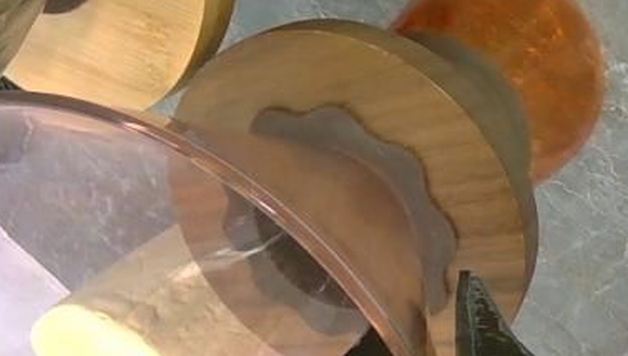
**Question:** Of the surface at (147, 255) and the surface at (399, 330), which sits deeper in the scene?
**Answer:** The surface at (147, 255).

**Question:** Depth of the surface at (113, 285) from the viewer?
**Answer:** About 14.9 centimetres.

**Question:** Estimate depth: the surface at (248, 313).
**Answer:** About 15.4 centimetres.

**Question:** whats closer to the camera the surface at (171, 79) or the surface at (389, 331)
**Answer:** The surface at (389, 331).

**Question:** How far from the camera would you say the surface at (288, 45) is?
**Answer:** About 15.5 centimetres.

